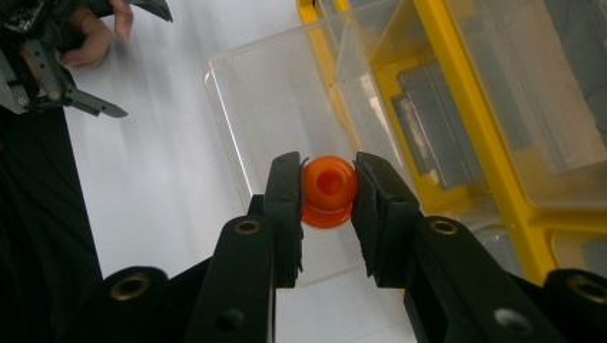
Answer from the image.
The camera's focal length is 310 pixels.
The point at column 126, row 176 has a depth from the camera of 33.4 cm.
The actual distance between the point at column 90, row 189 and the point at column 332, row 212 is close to 33.1 cm.
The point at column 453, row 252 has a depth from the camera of 6.5 cm.
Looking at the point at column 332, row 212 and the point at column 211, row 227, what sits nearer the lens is the point at column 332, row 212.
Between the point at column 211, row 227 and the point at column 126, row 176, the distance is 10.7 cm.
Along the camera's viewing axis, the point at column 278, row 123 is 34.7 cm out.
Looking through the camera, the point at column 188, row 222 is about 33.2 cm away.
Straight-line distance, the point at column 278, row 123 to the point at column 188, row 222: 14.5 cm.
